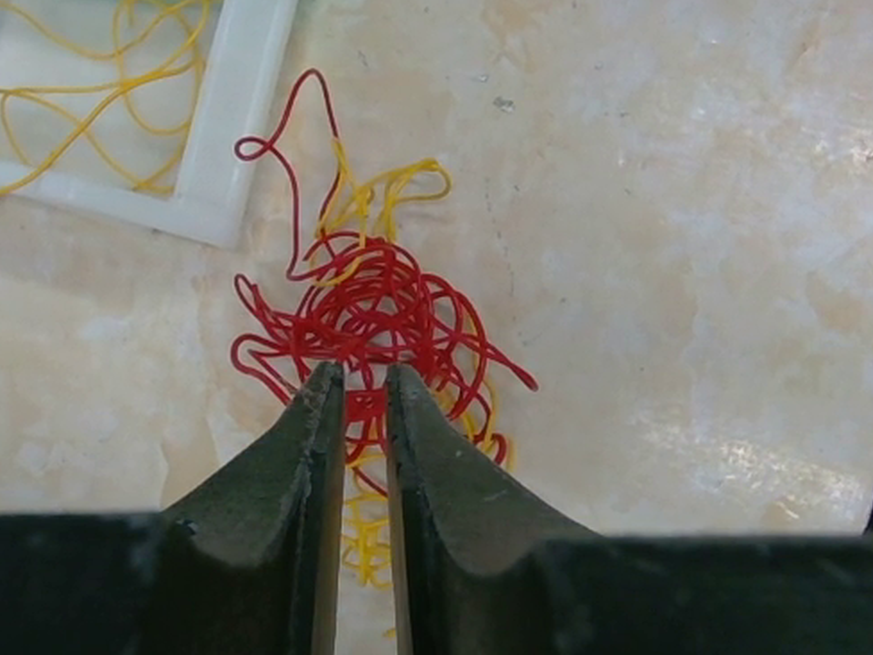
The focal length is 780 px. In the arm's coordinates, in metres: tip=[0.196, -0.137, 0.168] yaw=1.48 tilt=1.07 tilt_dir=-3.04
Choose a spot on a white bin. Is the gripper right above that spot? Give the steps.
White bin: at (238, 108)
Going straight down, the gripper lands at: (503, 400)
Offset right in the picture ~ -0.094 m
Offset up in the picture ~ 0.113 m
Picture right, in the arm's axes = (cos(yaw), sin(yaw)) = (cos(1.48), sin(1.48)) = (0.091, 0.996)
Picture up, in the arm's axes = (-sin(yaw), cos(yaw)) = (-0.996, 0.091)
Move = offset right * picture right + offset up * picture up = -0.094 * (0.091, 0.996) + 0.113 * (-0.996, 0.091) = (-0.121, -0.083) m
New position = tip + move = (0.196, -0.137) + (-0.121, -0.083) = (0.075, -0.220) m
Distance to move = sqrt((-0.121)**2 + (-0.083)**2) = 0.147 m
Lined up (within 0.02 m)? 0.147 >= 0.02, so no
